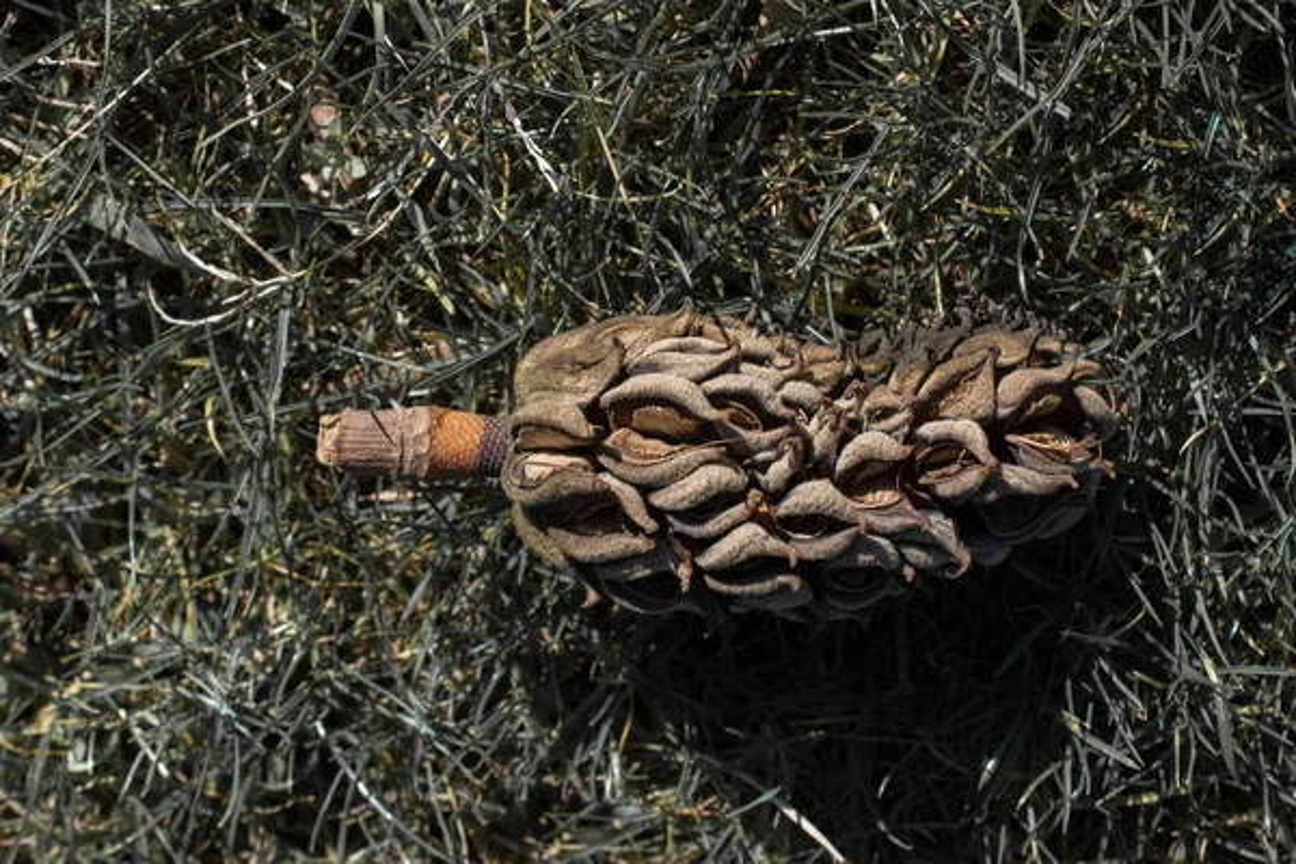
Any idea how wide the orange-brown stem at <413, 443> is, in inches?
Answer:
0.4in
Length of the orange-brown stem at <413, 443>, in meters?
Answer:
0.029m
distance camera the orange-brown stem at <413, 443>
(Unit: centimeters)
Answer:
36.1cm
